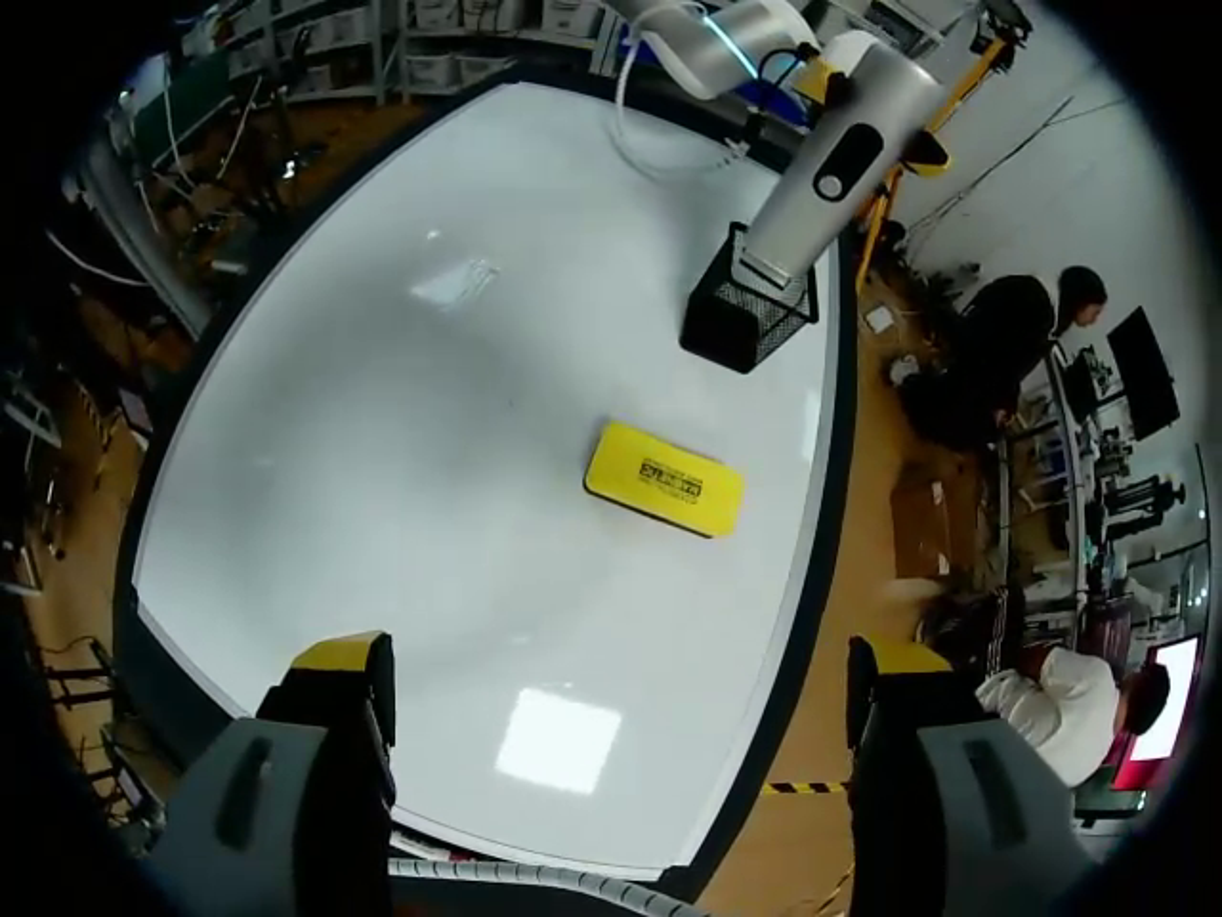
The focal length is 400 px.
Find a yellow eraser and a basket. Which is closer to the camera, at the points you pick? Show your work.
Yellow eraser: pixel (638, 472), depth ≈ 26.9 cm
Basket: pixel (736, 323), depth ≈ 34.0 cm
Compare the depths: 26.9 < 34.0
Closer: yellow eraser
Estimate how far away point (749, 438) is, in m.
0.327
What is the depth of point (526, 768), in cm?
22.1
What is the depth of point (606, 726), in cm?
24.3
